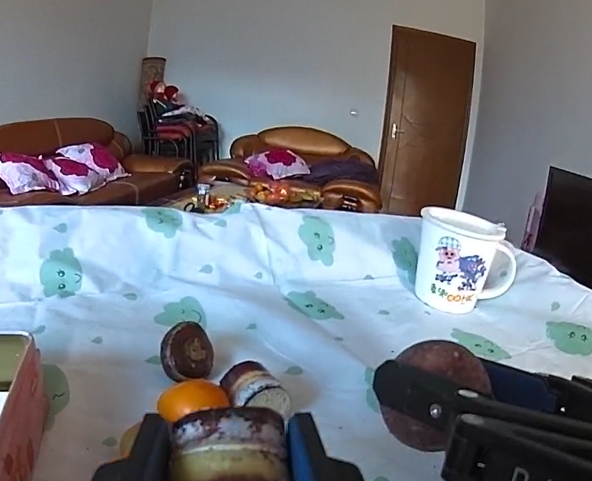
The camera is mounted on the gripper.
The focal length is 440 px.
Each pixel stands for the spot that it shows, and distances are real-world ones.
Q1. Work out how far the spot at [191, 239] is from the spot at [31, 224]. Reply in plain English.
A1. They're about 0.17 metres apart.

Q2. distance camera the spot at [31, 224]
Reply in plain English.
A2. Close to 0.40 metres.

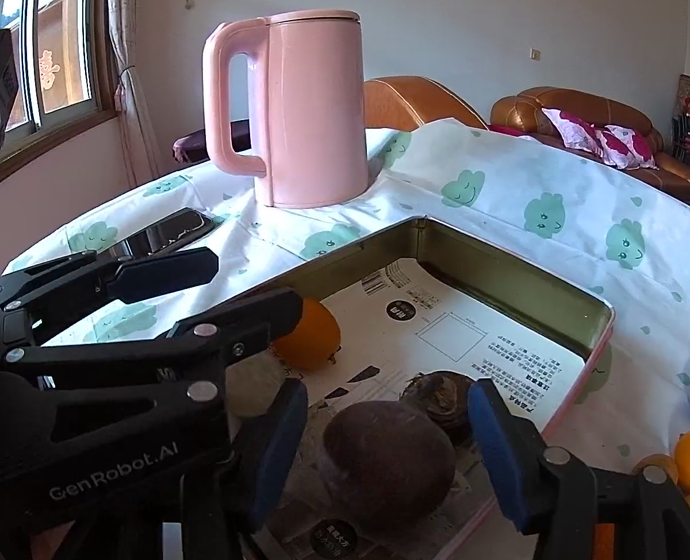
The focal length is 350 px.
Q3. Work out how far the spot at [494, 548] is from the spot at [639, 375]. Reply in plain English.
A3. They're about 0.14 metres apart.

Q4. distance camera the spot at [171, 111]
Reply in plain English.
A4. Close to 1.89 metres.

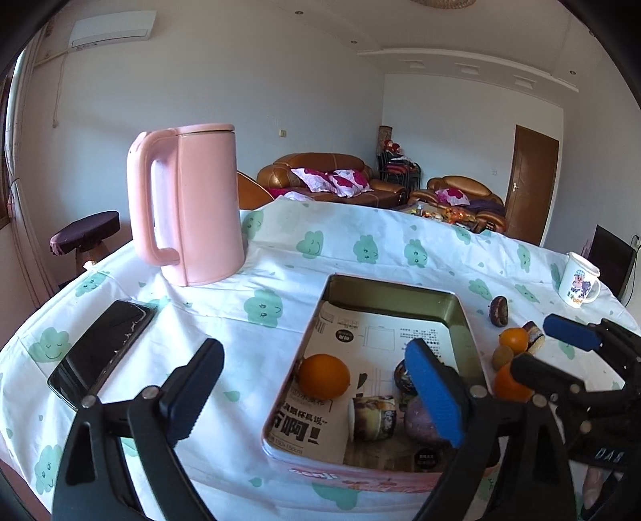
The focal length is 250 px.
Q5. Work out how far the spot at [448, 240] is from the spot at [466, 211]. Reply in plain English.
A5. They're about 2.93 metres apart.

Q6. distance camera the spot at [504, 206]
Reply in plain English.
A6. Close to 3.14 metres.

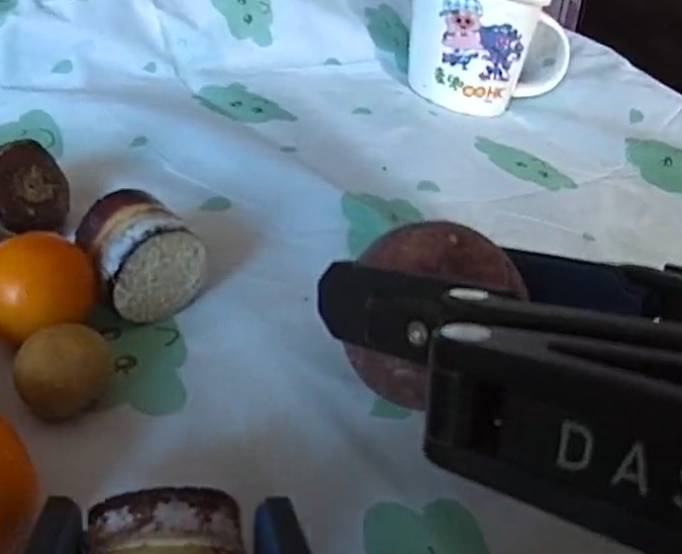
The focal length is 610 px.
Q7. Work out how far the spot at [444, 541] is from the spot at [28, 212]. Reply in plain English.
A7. They're about 0.17 metres apart.

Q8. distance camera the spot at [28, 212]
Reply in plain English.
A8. Close to 0.19 metres.

